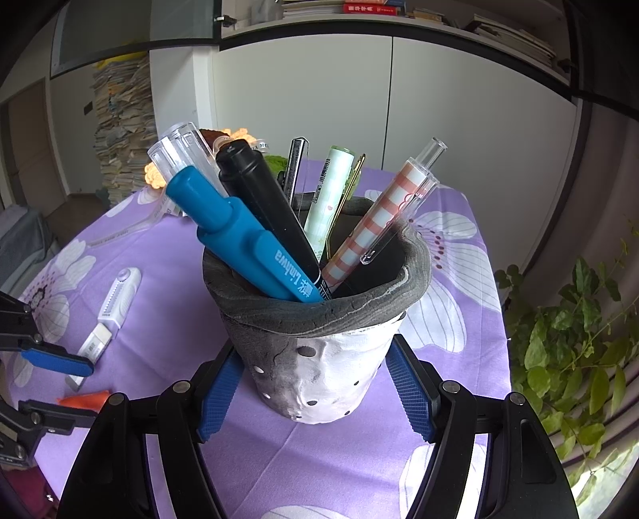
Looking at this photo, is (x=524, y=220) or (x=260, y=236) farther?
(x=524, y=220)

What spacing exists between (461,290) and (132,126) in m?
1.327

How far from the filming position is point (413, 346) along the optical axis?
155 millimetres

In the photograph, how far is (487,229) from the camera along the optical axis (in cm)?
57.9

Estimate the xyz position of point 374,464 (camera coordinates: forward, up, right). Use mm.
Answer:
(98, -101, 30)

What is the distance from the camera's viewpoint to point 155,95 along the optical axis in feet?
1.755

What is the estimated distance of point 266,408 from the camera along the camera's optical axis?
12.3cm

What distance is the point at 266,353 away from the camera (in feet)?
0.217

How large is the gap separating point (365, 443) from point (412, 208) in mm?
118

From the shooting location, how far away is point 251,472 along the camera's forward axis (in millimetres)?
94

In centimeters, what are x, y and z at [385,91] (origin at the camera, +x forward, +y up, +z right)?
(45.1, 43.1, 16.3)

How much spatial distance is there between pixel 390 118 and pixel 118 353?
0.656m

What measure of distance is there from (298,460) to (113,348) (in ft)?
0.527

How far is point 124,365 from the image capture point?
0.130 meters

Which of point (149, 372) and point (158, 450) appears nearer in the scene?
point (158, 450)

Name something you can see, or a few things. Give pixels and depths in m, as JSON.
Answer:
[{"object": "dark pen holder", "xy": [320, 359], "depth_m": 0.066}]

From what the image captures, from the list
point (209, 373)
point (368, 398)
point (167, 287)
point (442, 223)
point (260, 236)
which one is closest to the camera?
point (260, 236)

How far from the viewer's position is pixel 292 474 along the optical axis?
0.310ft
